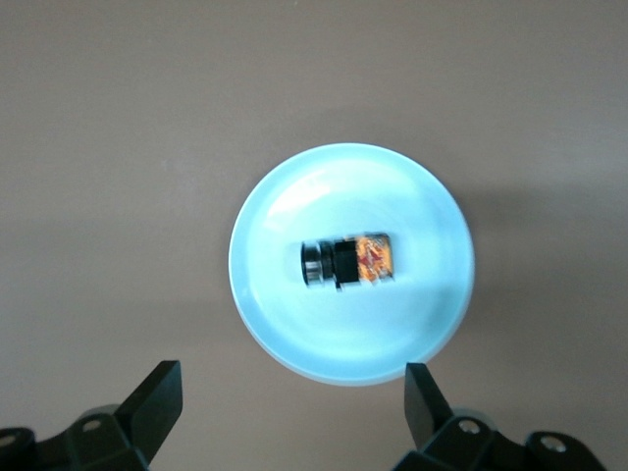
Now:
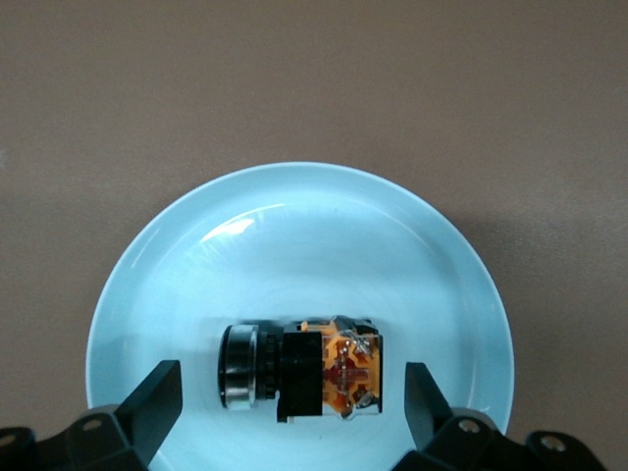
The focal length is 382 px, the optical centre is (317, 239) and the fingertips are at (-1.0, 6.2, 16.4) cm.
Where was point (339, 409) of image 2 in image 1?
[368, 277]
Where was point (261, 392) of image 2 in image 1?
[326, 274]
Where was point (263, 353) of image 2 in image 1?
[324, 254]
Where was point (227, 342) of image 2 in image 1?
[304, 250]
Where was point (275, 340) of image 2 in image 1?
[330, 246]
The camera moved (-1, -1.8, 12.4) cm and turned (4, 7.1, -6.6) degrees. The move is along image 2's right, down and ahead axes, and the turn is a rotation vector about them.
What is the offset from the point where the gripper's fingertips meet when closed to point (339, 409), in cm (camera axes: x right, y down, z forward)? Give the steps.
Same point in image 1: (368, 277)
Lens distortion: small
Corrected for the turn = (368, 277) rotated by (-4, -7.1, 6.6) degrees = (314, 307)
Disparity in y = 307 − 409 = -102 px
Pixels from centre = 307 − 239 = 68 px
Depth = (focal length × move down − pixels from centre × move ahead) ÷ disparity = (382 × (-1.8) − 68 × 12.4) ÷ (-102) = (-687.6 − 843.2) ÷ (-102) = -1530.8 ÷ (-102) = 15.0 cm
Right of the camera = (x − centre x) × depth ÷ focal length = (339 − 317) × 15.0 ÷ 382 = 0.9 cm
Down from the camera = (y − centre y) × depth ÷ focal length = (409 − 239) × 15.0 ÷ 382 = 6.7 cm
Offset = (right, down, depth) − fingertips = (0.9, 6.7, 15.0) − (-1.0, 6.2, 16.4) = (1.9, 0.5, -1.4) cm
Between the fingers? yes
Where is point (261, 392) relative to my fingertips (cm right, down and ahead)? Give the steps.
Same point in image 1: (326, 274)
Lens distortion: small
Corrected for the turn = (326, 274) rotated by (-4, -7.1, 6.6) degrees = (273, 299)
Disparity in y = 299 − 392 = -93 px
Pixels from centre = 299 − 239 = 60 px
Depth = (focal length × move down − pixels from centre × move ahead) ÷ disparity = (382 × (-1.8) − 60 × 12.4) ÷ (-93) = (-687.6 − 744) ÷ (-93) = -1431.6 ÷ (-93) = 15.4 cm
Right of the camera = (x − centre x) × depth ÷ focal length = (261 − 317) × 15.4 ÷ 382 = -2.3 cm
Down from the camera = (y − centre y) × depth ÷ focal length = (392 − 239) × 15.4 ÷ 382 = 6.2 cm
Offset = (right, down, depth) − fingertips = (-2.3, 6.2, 15.4) − (-1.0, 6.2, 16.4) = (-1.3, 0.0, -1.0) cm
Between the fingers? yes
